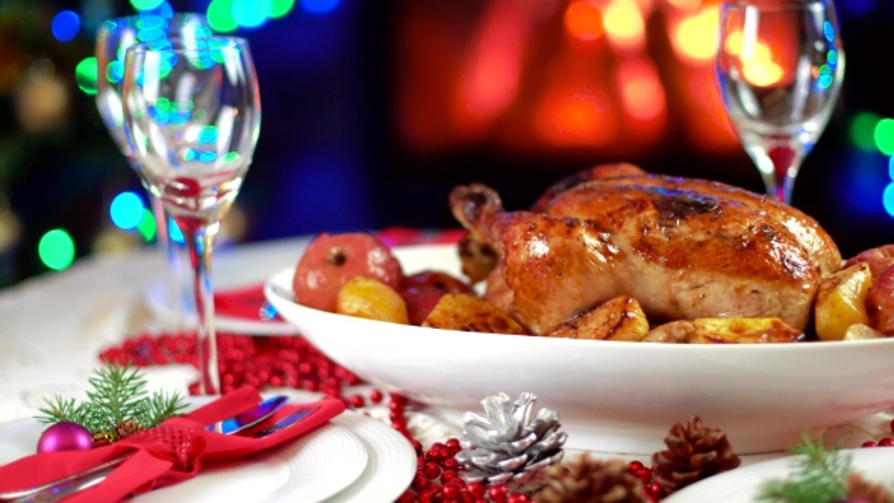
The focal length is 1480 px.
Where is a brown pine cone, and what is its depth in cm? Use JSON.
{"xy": [691, 455], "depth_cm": 69.8}
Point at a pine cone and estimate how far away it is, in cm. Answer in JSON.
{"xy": [511, 443], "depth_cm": 71.1}
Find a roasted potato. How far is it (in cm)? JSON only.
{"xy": [743, 331], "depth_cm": 75.7}
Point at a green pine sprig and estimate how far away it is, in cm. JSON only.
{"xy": [114, 402], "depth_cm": 79.7}
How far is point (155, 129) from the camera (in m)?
0.822
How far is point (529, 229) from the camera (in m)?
0.829
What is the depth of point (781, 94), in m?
1.024
